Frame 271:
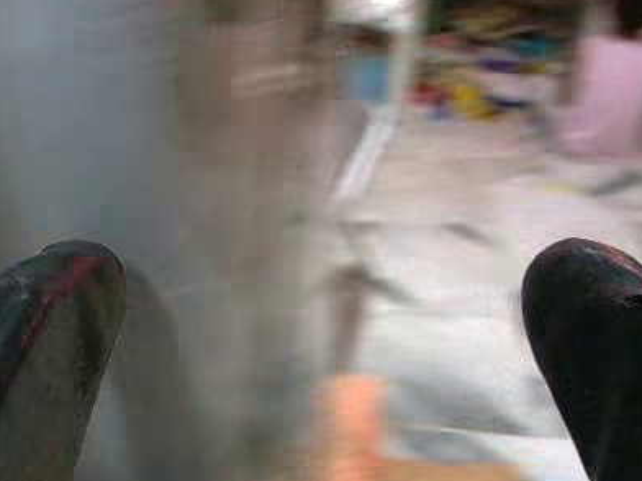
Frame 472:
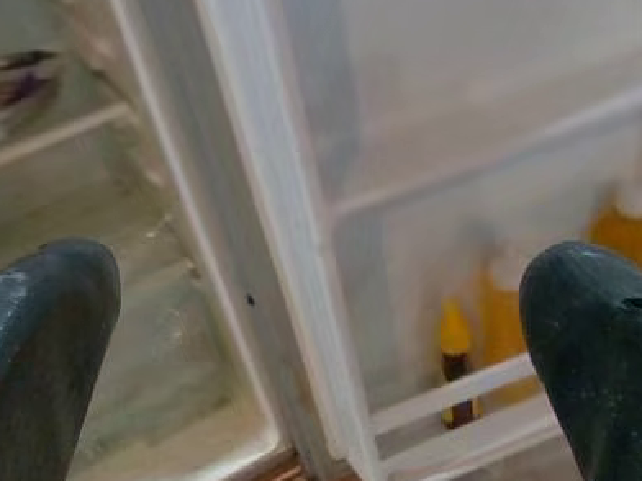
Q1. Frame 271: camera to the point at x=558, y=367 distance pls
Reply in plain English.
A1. 9.2 centimetres.

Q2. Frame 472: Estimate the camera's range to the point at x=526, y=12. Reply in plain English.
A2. 44.2 centimetres from the camera.

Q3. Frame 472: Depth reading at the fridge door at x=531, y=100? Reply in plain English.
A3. I'd say 47.3 centimetres.

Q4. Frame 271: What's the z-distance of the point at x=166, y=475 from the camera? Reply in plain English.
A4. The camera is 12.6 centimetres from the point at x=166, y=475.

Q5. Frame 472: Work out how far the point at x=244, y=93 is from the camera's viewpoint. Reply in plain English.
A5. 37.2 centimetres, roughly.

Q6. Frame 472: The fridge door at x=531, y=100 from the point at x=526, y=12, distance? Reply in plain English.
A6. 6.1 centimetres

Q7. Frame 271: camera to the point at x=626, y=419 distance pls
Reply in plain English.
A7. Its depth is about 7.6 centimetres.

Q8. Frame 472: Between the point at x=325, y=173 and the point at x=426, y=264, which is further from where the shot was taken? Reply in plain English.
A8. It's the point at x=426, y=264.

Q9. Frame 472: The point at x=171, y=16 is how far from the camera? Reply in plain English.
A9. The point at x=171, y=16 sits about 38.4 centimetres away.

